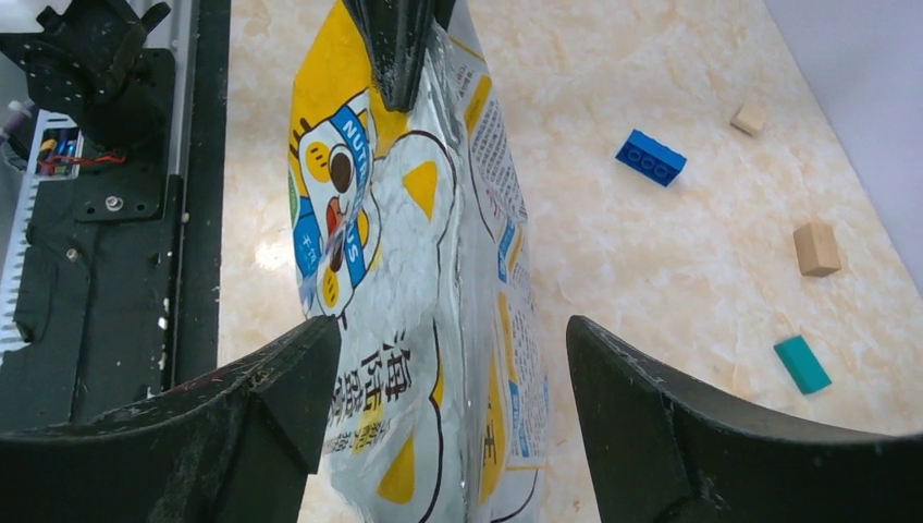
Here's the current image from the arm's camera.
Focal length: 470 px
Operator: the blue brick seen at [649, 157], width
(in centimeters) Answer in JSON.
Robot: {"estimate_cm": 3.6}
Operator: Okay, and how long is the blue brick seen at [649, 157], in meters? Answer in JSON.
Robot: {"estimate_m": 0.062}
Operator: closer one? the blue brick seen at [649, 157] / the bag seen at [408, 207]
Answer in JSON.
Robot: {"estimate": "bag"}
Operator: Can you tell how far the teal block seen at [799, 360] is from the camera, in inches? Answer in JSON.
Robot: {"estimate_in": 17.2}
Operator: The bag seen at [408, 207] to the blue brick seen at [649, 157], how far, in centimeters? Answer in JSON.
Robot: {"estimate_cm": 40.6}
